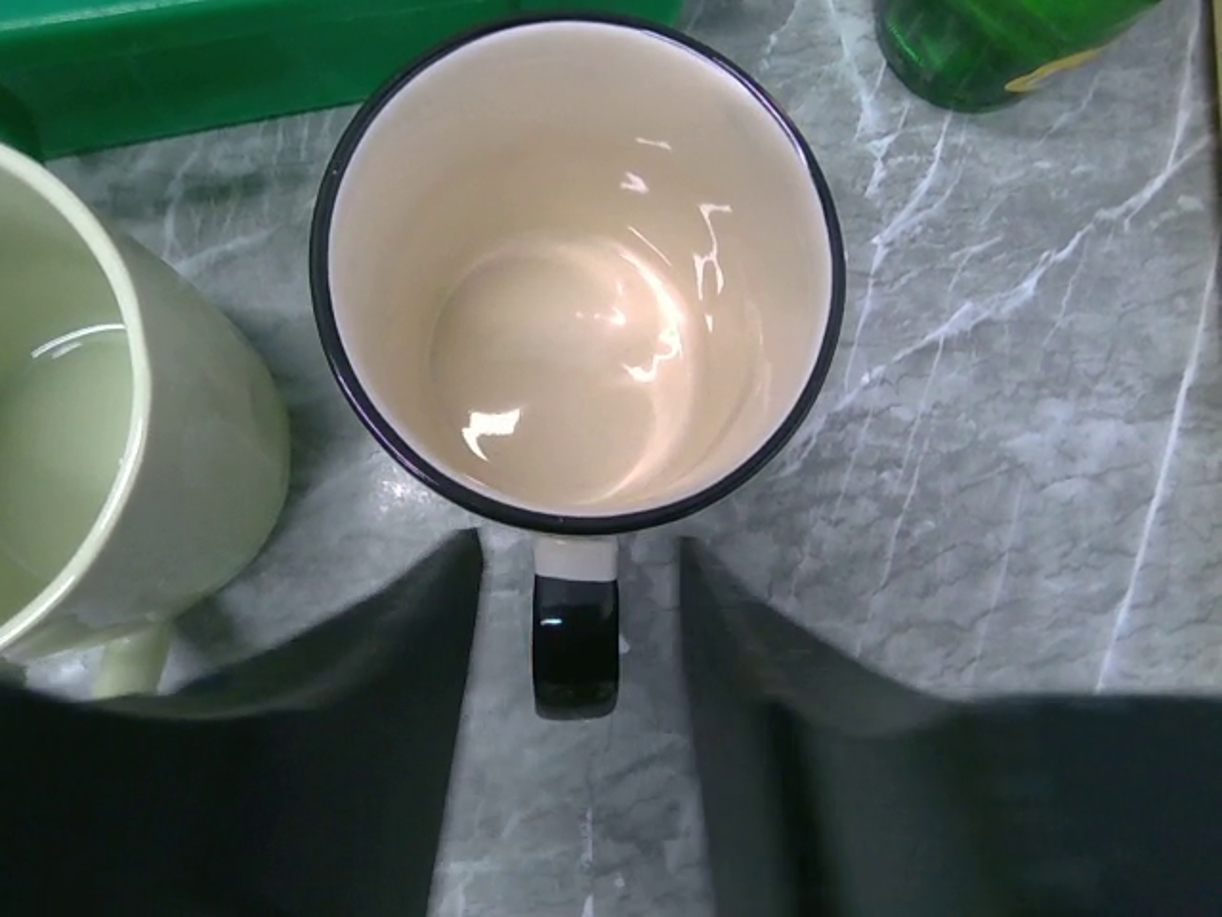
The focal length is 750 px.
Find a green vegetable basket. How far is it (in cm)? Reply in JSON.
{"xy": [100, 75], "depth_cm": 16.4}
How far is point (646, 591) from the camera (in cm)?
20.3
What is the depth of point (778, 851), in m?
0.063
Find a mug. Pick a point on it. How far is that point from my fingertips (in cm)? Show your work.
Where the fingertips would meet: at (578, 552), depth ≈ 14.9 cm
Mug: at (579, 249), depth ≈ 19.6 cm
Forward = object depth - fingertip depth = 19.6 - 14.9 = 4.7 cm
Right of the fingertips ≈ -0.2 cm
Down from the fingertips ≈ -7.4 cm
Total distance = √(forward² + right² + down²) = √(4.7² + (-0.2)² + (-7.4)²) = 8.8 cm
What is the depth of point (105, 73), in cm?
16.5
